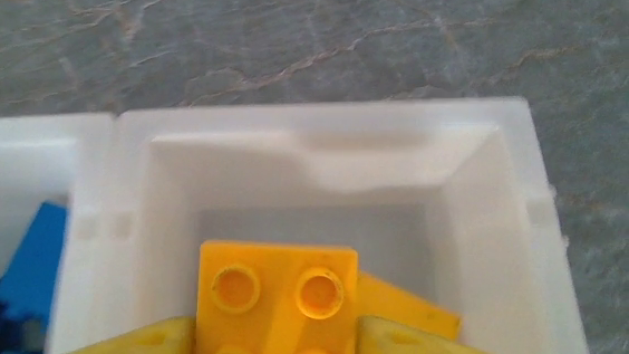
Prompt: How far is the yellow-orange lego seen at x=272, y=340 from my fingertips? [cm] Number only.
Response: 0.7

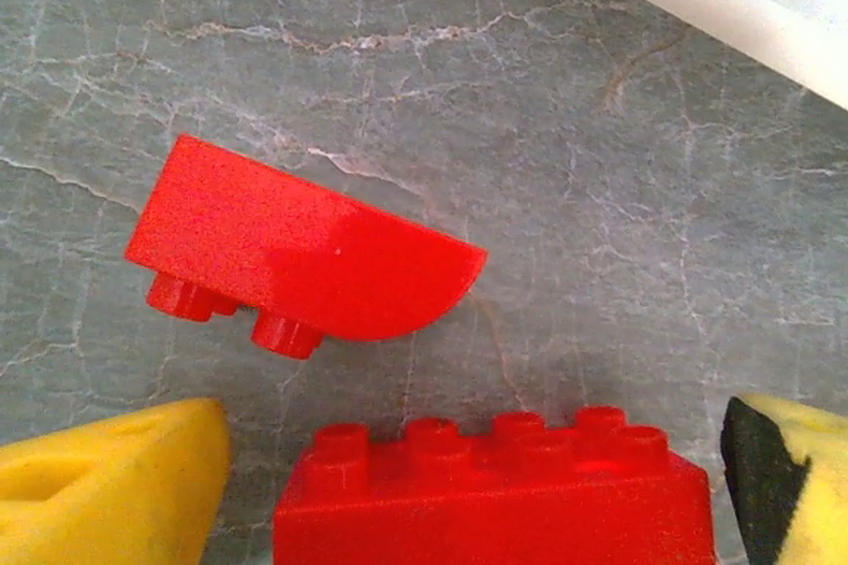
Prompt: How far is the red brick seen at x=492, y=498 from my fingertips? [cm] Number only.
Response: 1.6

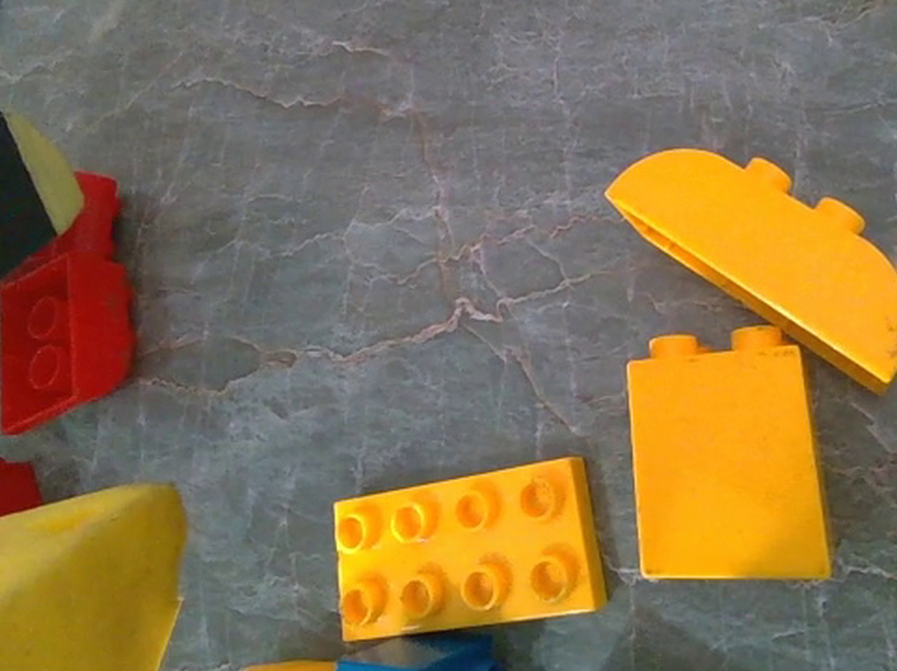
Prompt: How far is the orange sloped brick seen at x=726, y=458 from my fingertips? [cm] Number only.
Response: 4.5

